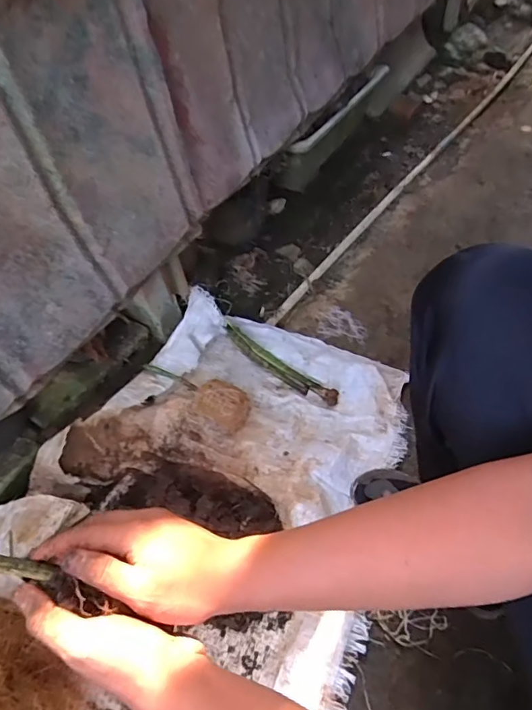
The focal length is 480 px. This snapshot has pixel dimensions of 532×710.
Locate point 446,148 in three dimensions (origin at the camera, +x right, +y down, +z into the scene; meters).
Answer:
(0.504, -0.575, 1.348)

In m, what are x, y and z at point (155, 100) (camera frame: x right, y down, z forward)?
(-0.157, -0.361, 0.705)

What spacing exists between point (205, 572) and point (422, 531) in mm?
165

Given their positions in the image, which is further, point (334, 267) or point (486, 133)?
point (486, 133)

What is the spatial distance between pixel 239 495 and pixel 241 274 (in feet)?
1.785

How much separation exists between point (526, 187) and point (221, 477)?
1031 mm

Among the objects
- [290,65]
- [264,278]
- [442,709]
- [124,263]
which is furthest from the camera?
[264,278]

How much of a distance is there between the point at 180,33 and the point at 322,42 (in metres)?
0.443

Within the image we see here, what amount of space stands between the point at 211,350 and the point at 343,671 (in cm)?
60.6

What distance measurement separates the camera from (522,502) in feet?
1.067

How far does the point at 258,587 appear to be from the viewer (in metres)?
0.363

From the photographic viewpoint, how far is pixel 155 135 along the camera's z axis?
0.723 meters

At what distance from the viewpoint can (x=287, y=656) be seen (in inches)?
24.74

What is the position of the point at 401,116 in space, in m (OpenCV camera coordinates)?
(0.397, -0.699, 1.424)

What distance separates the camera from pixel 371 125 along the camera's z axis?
139.4 centimetres

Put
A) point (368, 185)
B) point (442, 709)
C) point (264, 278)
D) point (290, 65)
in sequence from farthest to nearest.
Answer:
point (368, 185) → point (264, 278) → point (290, 65) → point (442, 709)

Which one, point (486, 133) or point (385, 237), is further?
point (486, 133)

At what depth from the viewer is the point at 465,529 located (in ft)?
1.112

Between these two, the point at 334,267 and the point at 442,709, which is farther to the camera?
the point at 334,267

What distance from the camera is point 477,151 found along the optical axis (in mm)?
1323

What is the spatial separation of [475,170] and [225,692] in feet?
4.295

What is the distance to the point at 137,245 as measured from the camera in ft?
2.506

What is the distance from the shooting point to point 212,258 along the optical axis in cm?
120.4
